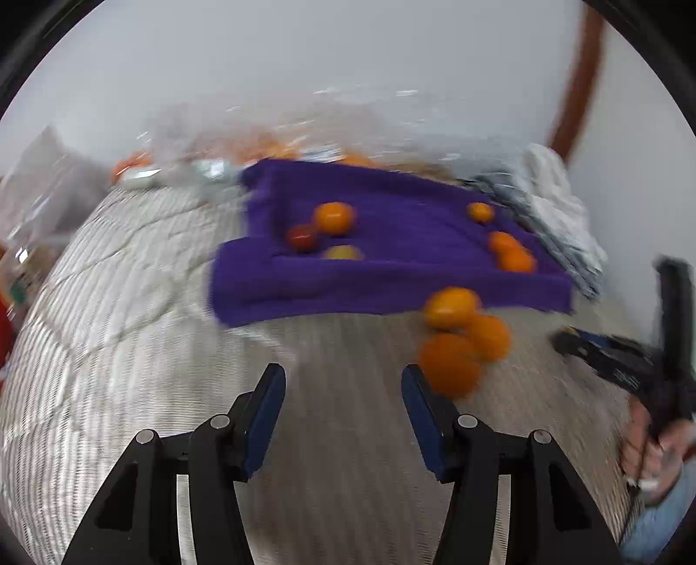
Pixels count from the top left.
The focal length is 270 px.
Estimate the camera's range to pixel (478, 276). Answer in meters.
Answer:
0.188 m
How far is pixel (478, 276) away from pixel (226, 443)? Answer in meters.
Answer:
0.194 m
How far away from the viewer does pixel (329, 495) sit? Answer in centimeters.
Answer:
9.9 cm
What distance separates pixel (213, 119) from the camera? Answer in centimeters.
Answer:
26.9 cm
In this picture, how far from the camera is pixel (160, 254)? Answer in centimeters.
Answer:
18.5 cm
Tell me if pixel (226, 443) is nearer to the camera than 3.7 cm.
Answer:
nope
